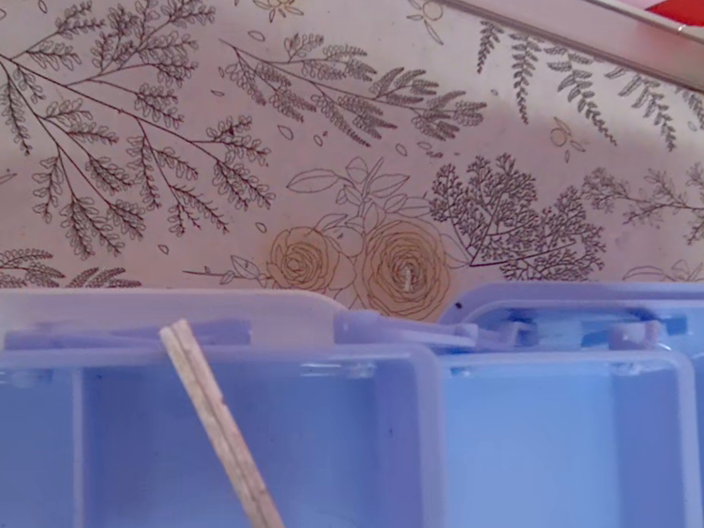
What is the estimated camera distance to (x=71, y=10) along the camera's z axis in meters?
0.238

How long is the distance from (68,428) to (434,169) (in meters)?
0.192

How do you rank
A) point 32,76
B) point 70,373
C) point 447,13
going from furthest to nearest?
point 447,13 → point 32,76 → point 70,373

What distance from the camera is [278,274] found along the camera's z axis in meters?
0.243

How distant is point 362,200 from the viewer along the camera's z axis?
0.844ft

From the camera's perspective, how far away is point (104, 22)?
0.241 meters

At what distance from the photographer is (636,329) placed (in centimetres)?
17.3

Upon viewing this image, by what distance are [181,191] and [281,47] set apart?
0.068 metres

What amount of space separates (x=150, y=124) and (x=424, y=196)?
0.365ft

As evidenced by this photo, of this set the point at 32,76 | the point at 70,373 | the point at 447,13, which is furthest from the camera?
the point at 447,13

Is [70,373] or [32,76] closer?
[70,373]

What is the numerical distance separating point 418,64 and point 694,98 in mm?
134

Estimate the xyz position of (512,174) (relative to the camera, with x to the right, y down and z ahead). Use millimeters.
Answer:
(66, -33, 278)

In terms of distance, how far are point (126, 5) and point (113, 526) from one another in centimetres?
19.3

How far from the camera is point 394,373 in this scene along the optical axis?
121mm

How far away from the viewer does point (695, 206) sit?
30.1 cm

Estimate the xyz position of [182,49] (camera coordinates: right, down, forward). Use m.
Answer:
(-0.067, -0.075, 0.247)

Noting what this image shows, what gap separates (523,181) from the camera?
279 millimetres

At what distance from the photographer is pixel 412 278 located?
25.8 cm

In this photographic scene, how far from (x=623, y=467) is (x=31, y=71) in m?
0.232

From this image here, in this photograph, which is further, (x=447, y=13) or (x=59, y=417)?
(x=447, y=13)

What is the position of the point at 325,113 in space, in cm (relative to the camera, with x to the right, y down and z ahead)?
(-1.2, -5.5, 25.9)
